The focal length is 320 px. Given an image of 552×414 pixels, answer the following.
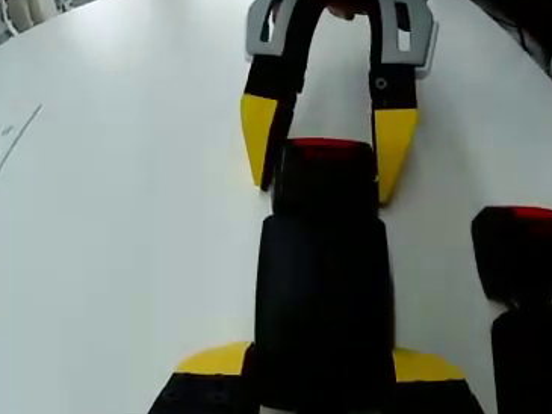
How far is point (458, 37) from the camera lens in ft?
0.932

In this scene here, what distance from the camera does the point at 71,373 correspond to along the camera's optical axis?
123 mm

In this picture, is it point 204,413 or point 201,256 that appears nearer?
point 204,413

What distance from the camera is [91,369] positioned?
0.125m

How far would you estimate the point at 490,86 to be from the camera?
22.4 centimetres

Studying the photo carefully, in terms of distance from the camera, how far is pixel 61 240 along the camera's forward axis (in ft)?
0.555

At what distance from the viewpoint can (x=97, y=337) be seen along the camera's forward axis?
0.134m

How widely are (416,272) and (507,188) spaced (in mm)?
90

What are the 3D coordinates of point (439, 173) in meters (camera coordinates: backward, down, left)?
(-0.173, -0.020, -0.097)

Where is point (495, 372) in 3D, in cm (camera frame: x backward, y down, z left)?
(-10.2, 7.4, -9.3)

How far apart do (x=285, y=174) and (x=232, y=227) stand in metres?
0.041

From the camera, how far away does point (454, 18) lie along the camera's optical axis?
31.8cm

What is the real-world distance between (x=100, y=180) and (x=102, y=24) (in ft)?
1.242

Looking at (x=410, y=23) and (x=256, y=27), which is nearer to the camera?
(x=410, y=23)

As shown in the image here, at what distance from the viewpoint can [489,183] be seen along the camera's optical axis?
0.165 meters

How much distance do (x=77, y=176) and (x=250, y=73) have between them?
14.5 cm

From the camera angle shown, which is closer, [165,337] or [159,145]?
[165,337]

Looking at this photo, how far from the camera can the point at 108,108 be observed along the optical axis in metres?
0.244

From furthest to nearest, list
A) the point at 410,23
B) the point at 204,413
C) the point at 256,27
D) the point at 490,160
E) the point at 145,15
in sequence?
the point at 145,15
the point at 490,160
the point at 256,27
the point at 410,23
the point at 204,413

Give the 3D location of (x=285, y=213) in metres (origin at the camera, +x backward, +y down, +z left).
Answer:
(-0.143, 0.003, -0.004)

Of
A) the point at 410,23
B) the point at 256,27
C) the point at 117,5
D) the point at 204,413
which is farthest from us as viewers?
the point at 117,5

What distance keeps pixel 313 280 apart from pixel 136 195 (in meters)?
0.126

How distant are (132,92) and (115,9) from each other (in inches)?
13.89
